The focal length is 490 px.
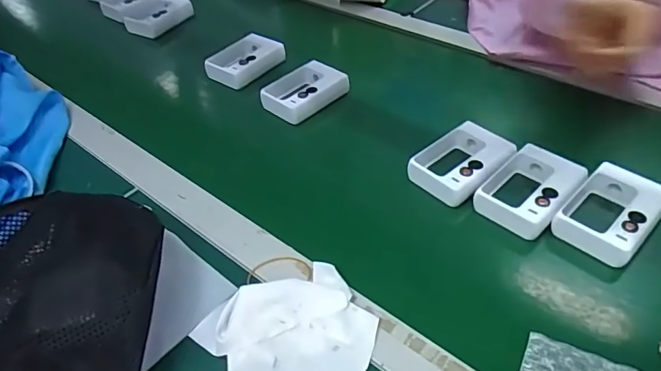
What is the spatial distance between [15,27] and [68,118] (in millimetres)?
740

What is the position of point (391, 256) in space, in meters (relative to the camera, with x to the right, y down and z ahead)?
(0.077, 0.090, 0.622)

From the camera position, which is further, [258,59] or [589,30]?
[258,59]

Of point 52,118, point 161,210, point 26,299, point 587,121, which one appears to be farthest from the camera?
point 587,121

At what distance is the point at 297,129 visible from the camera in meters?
0.586

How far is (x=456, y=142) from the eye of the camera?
0.523 m

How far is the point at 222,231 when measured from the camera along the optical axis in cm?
45.3

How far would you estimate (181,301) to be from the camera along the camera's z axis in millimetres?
404

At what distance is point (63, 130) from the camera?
1.904 feet

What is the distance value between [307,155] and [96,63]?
34.68 inches

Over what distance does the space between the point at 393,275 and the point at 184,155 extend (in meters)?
0.295

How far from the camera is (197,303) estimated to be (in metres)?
0.412

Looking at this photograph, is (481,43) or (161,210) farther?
(481,43)

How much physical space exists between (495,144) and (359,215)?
18.8cm

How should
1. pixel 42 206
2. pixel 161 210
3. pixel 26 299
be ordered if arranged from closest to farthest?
pixel 26 299, pixel 42 206, pixel 161 210

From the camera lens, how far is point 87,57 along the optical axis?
118.6 centimetres

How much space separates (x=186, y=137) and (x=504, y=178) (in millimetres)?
387

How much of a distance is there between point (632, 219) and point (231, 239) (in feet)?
1.134

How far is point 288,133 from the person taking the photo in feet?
1.926

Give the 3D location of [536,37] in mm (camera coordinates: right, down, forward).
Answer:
(262, -188, 625)

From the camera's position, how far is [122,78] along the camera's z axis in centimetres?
128.8

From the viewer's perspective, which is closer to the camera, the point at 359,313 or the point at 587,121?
the point at 359,313

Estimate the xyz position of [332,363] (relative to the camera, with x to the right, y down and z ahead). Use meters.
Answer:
(0.002, 0.131, 0.360)
